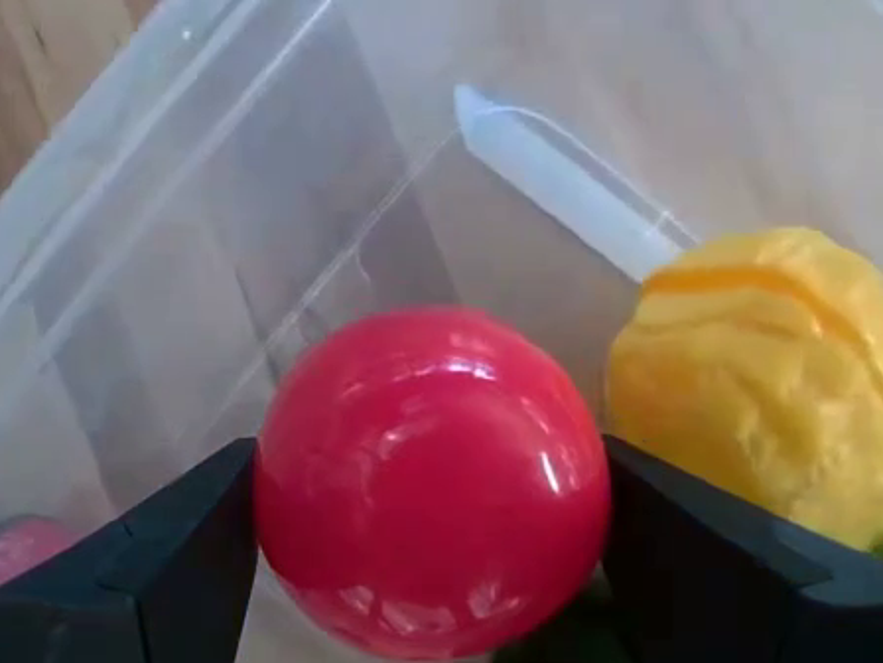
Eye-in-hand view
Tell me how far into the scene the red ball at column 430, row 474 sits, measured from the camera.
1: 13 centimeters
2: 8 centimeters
2
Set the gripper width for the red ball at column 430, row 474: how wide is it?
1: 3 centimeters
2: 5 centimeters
2
